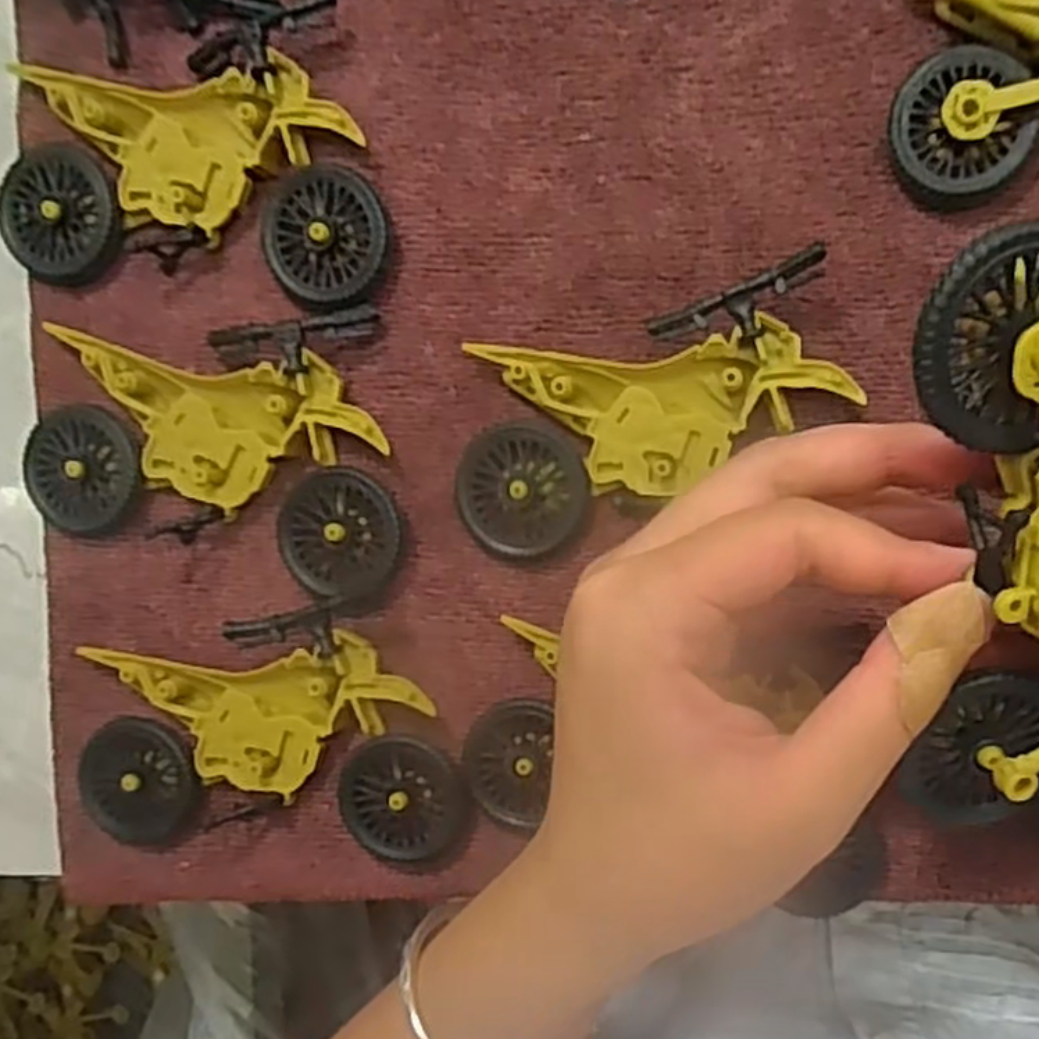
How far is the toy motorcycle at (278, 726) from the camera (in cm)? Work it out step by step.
Opposite edges: (77, 652), (436, 714)
Real span ≈ 10.7 cm
Span in the image = √((436 − 77)² + (714 − 652)²) = 364 px
Focal length ≈ 990 px
Distance from the camera = focal length × real span ÷ span in the image = 990 × 10.7 ÷ 364 = 29.1 cm
